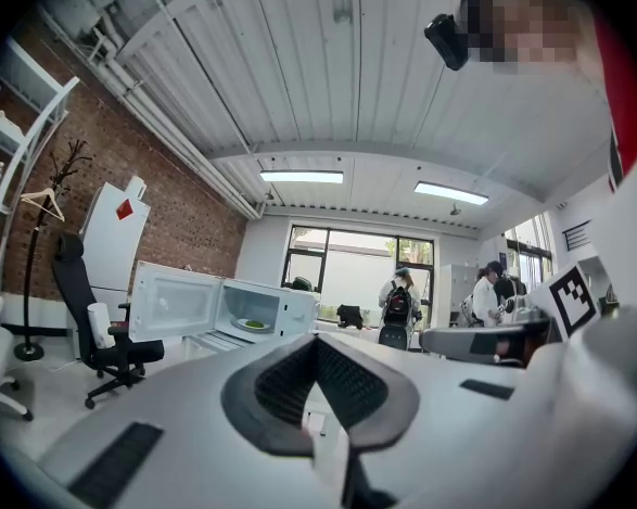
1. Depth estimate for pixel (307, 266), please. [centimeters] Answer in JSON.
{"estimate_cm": 372.2}
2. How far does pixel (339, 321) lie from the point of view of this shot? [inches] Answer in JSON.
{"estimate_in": 128.6}
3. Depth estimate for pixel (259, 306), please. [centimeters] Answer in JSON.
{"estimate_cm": 87.6}
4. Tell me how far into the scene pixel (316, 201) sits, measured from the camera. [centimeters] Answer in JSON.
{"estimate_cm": 338.7}
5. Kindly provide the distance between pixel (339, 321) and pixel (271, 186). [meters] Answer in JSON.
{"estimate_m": 3.074}
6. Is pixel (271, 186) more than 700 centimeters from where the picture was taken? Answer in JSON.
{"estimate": false}
